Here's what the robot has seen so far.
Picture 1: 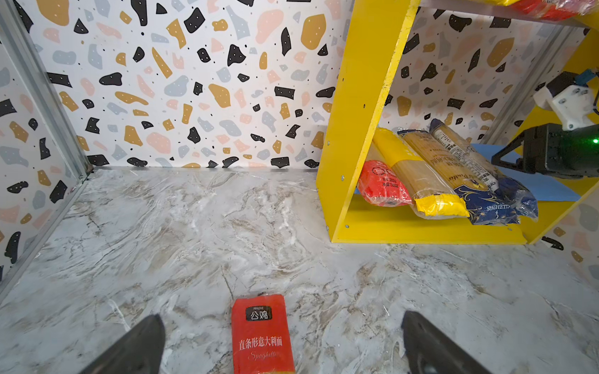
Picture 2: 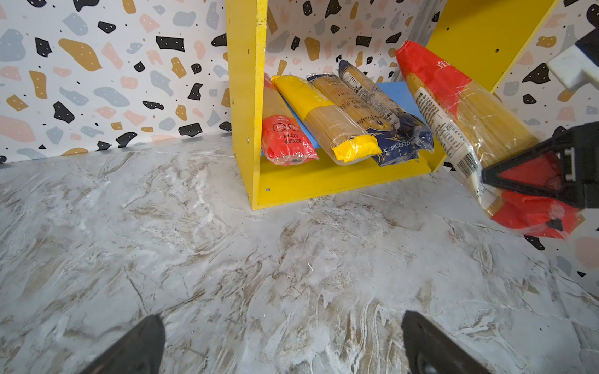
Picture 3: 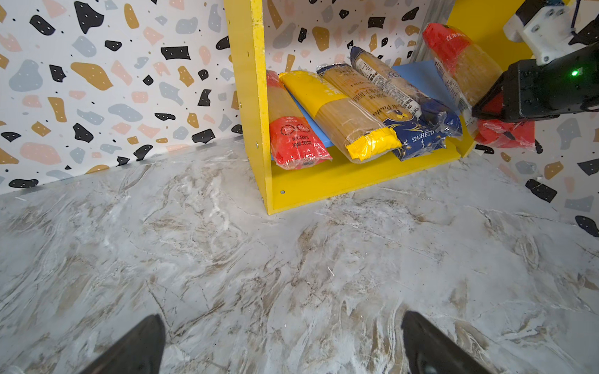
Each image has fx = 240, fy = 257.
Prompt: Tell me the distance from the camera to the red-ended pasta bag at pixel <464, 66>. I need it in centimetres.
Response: 42.7cm

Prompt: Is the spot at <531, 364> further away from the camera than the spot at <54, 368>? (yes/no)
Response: yes

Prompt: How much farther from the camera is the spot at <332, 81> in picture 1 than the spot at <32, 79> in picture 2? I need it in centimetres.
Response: 20.6cm

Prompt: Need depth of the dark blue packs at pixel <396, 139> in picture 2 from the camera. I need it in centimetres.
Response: 40.9cm

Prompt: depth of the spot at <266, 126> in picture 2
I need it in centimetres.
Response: 36.5cm

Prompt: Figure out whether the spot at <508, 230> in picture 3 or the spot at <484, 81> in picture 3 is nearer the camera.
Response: the spot at <484, 81> in picture 3

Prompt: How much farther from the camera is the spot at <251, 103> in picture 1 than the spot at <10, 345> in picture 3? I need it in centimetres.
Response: 30.7cm

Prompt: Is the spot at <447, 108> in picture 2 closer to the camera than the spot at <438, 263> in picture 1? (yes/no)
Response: yes

